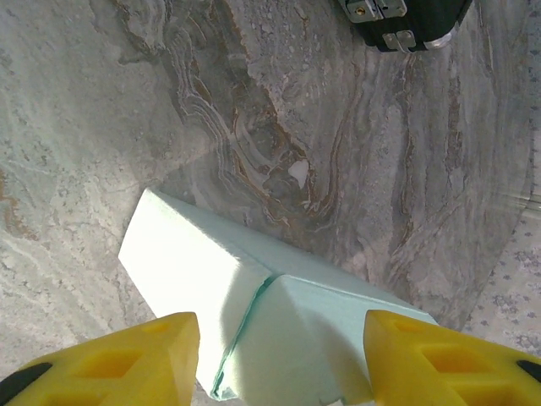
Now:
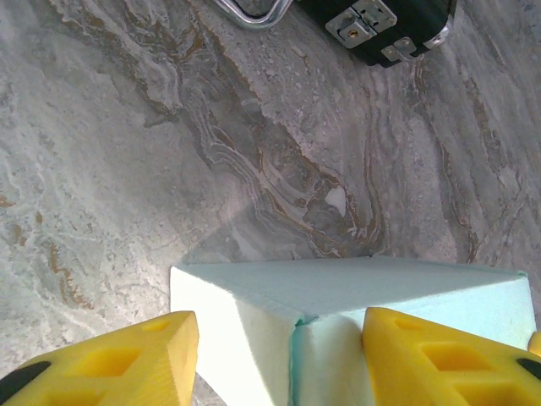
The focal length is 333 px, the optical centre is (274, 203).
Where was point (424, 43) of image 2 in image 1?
[425, 43]
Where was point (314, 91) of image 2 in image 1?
[306, 59]
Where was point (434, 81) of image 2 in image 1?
[423, 73]
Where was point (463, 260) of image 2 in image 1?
[395, 243]
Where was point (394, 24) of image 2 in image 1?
[402, 14]
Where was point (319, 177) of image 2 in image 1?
[288, 147]
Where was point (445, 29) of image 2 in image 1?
[449, 34]
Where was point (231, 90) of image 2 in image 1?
[220, 40]
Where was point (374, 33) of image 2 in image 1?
[381, 17]
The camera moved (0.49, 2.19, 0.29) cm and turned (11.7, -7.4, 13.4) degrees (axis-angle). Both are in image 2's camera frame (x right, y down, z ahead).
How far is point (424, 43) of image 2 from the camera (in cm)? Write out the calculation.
In image 1: (425, 43)
Lens distortion: small
Without the rotation = (425, 43) rotated by (-11.7, 7.4, -13.4) degrees = (431, 79)
Disparity in y = 79 - 43 = 36 px
Pixels from centre = 79 - 203 = -124 px
Depth = (focal length × move down - pixels from centre × move ahead) / disparity = (333 × 2.19 - (-124) × 0.29) / 36 = (729.27 - (-35.96)) / 36 = 765.23 / 36 = 21.3 cm
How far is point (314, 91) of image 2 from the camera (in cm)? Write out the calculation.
In image 1: (306, 59)
Lens distortion: small
Without the rotation = (306, 59) rotated by (-11.7, 7.4, -13.4) degrees = (321, 124)
Disparity in y = 124 - 91 = 33 px
Pixels from centre = 124 - 203 = -79 px
Depth = (focal length × move down - pixels from centre × move ahead) / disparity = (333 × 2.19 - (-79) × 0.29) / 33 = (729.27 - (-22.91)) / 33 = 752.18 / 33 = 22.8 cm
